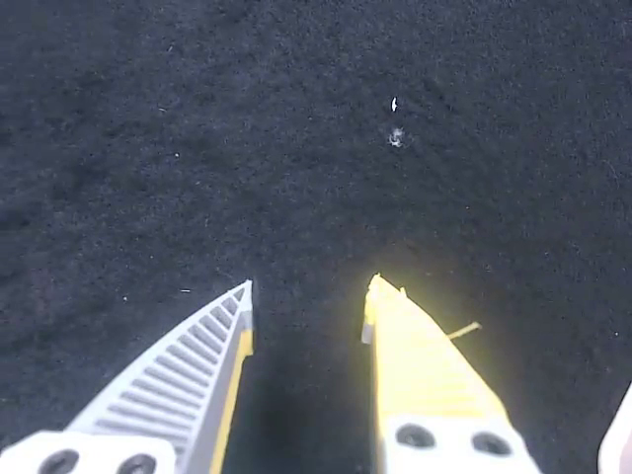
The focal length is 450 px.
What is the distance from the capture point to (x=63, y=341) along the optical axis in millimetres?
143

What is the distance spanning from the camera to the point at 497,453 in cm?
7.7

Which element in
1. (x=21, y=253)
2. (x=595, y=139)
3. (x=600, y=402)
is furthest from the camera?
(x=595, y=139)

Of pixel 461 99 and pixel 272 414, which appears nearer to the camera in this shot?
pixel 272 414

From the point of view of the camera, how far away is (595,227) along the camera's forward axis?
0.236 meters

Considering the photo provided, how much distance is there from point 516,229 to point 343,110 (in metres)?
0.102

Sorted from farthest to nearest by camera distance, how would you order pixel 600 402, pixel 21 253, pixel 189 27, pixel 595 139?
pixel 595 139 → pixel 600 402 → pixel 189 27 → pixel 21 253

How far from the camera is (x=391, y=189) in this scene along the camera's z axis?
0.649ft

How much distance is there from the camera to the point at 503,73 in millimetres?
239

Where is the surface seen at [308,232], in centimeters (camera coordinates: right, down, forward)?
(0.2, 0.1, 18.0)

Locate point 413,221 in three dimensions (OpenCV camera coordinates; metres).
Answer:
(0.048, -0.004, 0.198)

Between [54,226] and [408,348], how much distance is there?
119 mm

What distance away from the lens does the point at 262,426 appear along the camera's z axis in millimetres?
157

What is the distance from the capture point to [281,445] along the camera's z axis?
0.157 metres

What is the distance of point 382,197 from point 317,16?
0.089 meters

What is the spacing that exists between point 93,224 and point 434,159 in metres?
0.148

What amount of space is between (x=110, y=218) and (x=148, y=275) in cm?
2.4

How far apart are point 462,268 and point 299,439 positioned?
3.97 inches

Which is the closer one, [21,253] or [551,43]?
[21,253]

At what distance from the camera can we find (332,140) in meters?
0.194

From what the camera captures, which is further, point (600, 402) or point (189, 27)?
point (600, 402)

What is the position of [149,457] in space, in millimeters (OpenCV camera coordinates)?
(-24, 36, 71)

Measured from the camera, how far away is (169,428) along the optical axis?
83 mm
